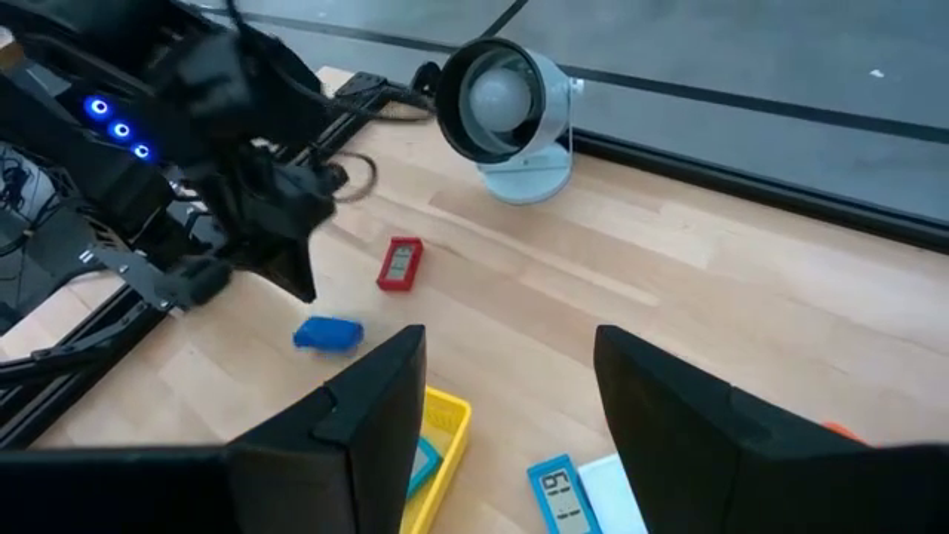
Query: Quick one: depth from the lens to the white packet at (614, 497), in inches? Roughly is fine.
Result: I'd estimate 14 inches.
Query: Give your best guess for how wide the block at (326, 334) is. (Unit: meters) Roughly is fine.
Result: roughly 0.04 meters
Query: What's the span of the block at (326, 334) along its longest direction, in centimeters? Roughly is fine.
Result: Best guess, 7 centimeters.
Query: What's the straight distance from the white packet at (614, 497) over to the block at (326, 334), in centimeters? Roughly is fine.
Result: They're about 30 centimeters apart.
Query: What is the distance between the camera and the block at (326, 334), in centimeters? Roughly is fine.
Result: Roughly 48 centimeters from the viewpoint.
